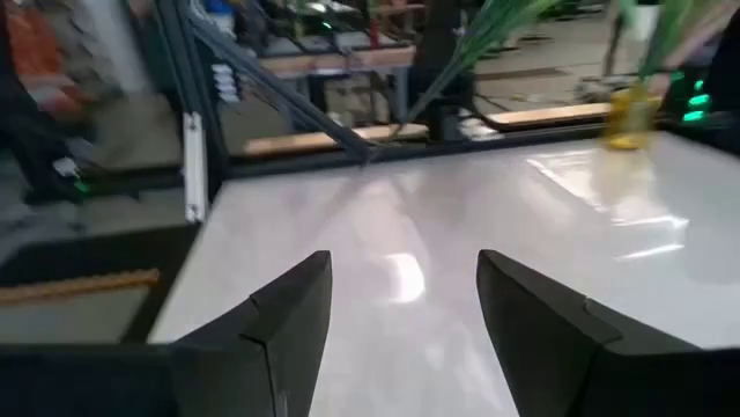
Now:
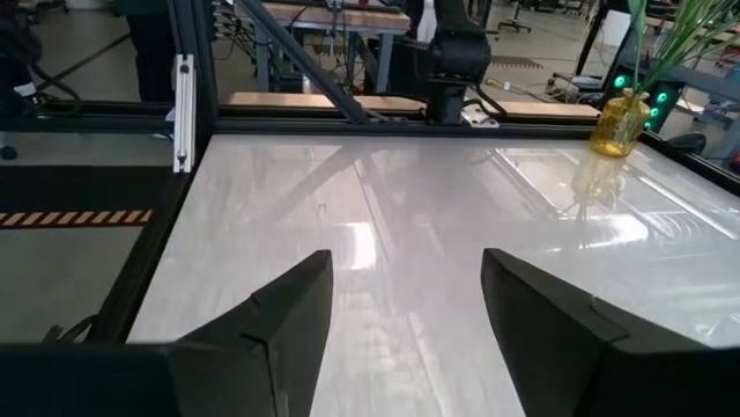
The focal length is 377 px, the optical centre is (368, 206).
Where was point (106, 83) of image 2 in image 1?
[154, 152]
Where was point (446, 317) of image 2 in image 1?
[444, 333]
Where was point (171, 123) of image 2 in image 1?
[183, 176]
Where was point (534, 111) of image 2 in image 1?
[538, 117]
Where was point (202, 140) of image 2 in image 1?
[214, 188]
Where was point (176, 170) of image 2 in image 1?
[191, 219]
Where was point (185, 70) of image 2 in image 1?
[192, 127]
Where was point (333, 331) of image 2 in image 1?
[327, 356]
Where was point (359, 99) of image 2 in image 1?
[361, 130]
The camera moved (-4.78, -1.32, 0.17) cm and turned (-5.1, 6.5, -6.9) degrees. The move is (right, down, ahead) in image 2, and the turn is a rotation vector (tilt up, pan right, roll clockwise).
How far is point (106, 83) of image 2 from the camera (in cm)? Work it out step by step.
In image 1: (154, 152)
Lens distortion: small
With the camera's turn undone = (154, 152) rotated by (5.1, -6.5, 6.9) degrees = (99, 81)
Parallax in x = 99 - 106 = -7 px, too small to triangulate
Depth ≈ 271.6 cm
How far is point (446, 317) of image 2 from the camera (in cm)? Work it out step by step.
In image 1: (444, 333)
Lens distortion: small
With the camera's turn undone = (444, 333) rotated by (5.1, -6.5, 6.9) degrees = (386, 300)
Parallax in x = 386 - 446 = -60 px
Pixels from centre = 386 - 368 = 18 px
Depth = (focal length · move right - pixels from centre · move ahead) / parallax = (377 · (-4.78) - 18 · 0.17) / (-60) = (-1802.06 - 3.06) / (-60) = -1805.12 / (-60) = 30.1 cm
